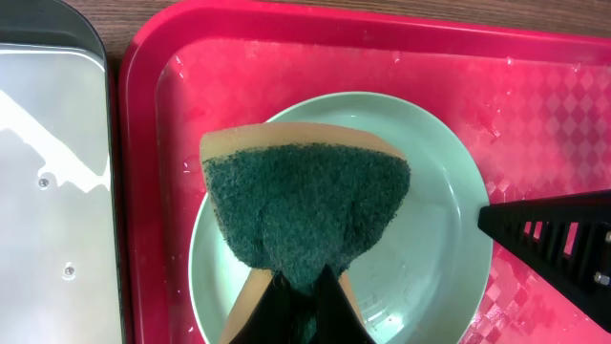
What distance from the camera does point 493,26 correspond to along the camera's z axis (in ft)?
0.65

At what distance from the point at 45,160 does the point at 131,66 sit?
0.206 ft

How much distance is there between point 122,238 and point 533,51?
284mm

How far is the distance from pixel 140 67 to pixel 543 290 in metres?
0.32

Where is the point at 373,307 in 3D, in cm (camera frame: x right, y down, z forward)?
(4.4, 8.8, 20.3)

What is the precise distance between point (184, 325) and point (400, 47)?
210 millimetres

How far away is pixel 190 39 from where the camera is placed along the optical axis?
162mm

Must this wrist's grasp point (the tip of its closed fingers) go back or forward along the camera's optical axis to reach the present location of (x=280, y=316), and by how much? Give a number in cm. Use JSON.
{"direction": "back", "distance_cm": 3.0}

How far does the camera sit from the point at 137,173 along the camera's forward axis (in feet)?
0.49

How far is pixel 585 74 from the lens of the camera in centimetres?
24.1

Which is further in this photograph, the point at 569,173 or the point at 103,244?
the point at 569,173

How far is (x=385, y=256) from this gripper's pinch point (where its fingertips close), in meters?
0.12

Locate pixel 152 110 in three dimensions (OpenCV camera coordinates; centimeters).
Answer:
(-8.0, -3.2, 15.9)

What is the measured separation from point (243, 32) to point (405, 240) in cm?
16.1

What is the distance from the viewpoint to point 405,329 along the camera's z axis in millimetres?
209

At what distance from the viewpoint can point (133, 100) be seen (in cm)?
14.9

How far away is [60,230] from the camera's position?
153mm

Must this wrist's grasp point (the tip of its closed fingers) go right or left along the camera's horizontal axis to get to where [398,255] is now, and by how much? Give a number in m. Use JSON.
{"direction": "right", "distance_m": 0.062}

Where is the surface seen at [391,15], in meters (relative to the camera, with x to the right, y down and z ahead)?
(0.050, -0.092, 0.180)

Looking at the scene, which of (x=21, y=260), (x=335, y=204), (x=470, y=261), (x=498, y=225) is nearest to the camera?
(x=335, y=204)

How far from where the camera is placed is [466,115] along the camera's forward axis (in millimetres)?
214

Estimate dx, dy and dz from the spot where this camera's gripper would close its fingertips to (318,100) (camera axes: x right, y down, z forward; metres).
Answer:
(0.007, -0.071, 0.067)

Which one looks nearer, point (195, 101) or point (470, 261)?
point (195, 101)

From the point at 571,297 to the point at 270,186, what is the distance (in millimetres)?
173

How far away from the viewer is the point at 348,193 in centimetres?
8.8

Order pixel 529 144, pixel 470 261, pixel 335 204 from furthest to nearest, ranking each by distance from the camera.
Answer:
1. pixel 529 144
2. pixel 470 261
3. pixel 335 204

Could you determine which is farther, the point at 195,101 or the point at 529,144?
the point at 529,144
